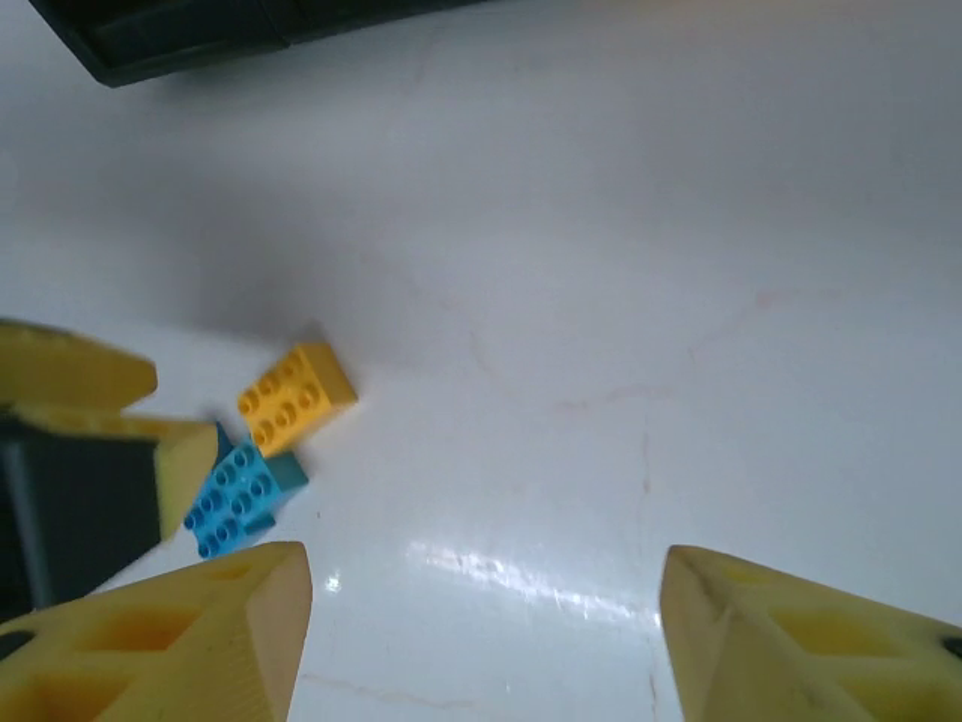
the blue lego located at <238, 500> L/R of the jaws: left
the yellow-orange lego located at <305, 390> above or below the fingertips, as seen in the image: above
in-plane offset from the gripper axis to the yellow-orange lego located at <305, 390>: left: 7.6 centimeters, down: 5.2 centimeters
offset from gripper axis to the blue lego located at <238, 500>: left: 11.4 centimeters, down: 10.8 centimeters
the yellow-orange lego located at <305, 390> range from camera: 25.2 centimeters
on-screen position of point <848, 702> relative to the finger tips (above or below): below
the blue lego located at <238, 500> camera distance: 27.3 centimeters
